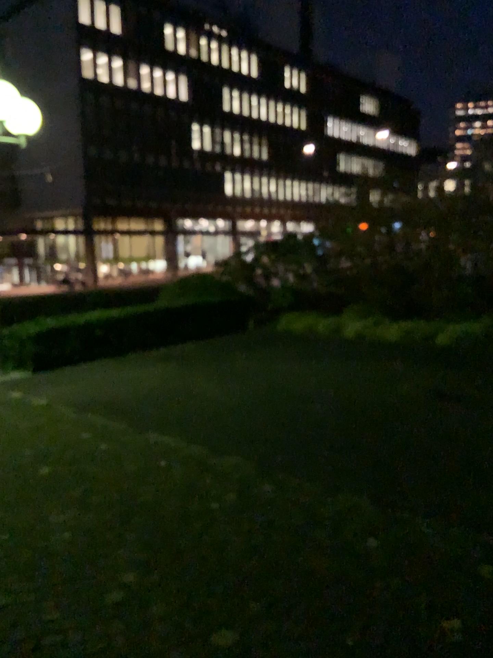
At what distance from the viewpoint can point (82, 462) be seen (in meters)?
4.22

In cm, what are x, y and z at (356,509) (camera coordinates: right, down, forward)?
(67, 112, 333)

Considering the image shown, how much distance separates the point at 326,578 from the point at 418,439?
214cm

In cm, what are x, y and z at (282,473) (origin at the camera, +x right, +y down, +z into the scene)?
(26, 106, 393)

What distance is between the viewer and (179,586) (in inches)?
103

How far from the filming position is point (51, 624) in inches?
93.6

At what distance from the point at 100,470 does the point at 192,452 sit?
0.72 m

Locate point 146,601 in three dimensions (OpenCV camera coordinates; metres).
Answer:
(-0.45, 1.26, 2.51)

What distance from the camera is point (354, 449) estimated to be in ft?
14.2

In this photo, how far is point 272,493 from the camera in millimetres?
3584

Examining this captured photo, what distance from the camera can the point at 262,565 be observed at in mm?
2758

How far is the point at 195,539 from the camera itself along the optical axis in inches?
119

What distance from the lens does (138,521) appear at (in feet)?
10.7

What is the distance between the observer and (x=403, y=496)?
3500mm
